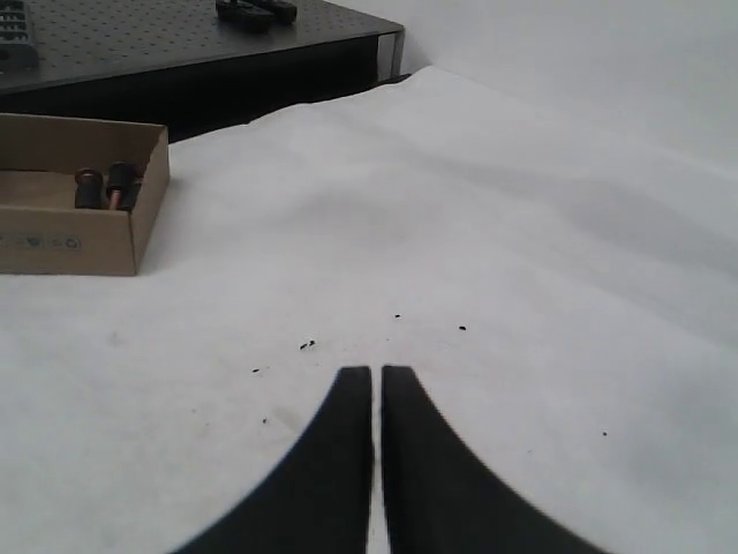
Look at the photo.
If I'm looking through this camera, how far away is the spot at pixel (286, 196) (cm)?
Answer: About 49.2 centimeters.
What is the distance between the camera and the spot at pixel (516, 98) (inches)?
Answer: I'd estimate 30.8 inches.
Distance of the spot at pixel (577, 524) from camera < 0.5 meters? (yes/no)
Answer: Yes.
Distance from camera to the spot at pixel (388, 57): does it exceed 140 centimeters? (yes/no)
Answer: No.
